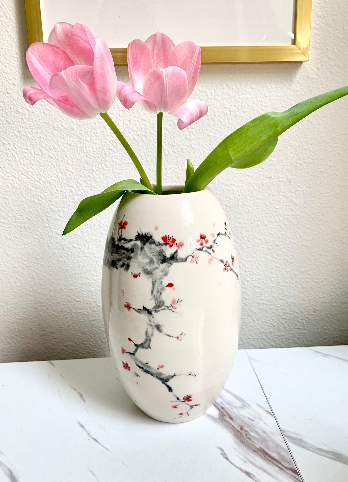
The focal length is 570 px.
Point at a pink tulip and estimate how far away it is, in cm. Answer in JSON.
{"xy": [163, 78], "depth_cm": 49.9}
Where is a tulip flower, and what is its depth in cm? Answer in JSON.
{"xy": [76, 78], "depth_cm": 48.6}
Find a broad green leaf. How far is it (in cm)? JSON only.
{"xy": [256, 140], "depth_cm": 53.5}
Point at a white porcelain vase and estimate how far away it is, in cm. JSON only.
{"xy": [171, 300], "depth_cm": 53.8}
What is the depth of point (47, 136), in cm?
71.8
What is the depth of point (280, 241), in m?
0.776
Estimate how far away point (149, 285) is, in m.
0.540
